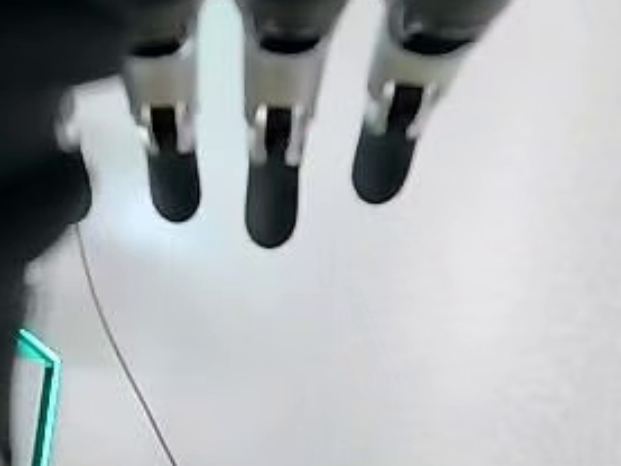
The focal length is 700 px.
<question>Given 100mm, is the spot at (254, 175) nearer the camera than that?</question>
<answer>No</answer>
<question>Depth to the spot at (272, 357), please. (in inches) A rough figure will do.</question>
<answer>53in</answer>
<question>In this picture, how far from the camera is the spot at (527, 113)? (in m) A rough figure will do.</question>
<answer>1.04m</answer>
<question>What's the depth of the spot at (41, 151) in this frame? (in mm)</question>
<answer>71mm</answer>
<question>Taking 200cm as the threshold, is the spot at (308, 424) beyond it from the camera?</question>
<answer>No</answer>
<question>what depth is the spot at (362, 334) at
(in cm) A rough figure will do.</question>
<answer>116cm</answer>
